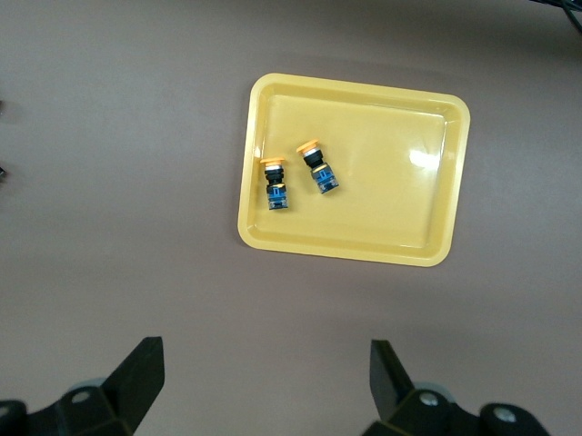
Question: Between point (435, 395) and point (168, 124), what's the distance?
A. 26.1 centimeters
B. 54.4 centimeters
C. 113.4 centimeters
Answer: B

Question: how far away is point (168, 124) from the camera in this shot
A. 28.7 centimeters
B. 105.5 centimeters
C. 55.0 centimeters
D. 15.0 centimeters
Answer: C

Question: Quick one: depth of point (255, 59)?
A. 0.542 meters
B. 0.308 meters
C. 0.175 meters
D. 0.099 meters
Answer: A

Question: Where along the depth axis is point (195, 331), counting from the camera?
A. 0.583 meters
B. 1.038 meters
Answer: A

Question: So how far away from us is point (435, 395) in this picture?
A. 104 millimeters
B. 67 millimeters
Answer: A

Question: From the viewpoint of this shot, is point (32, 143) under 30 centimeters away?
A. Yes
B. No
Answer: B

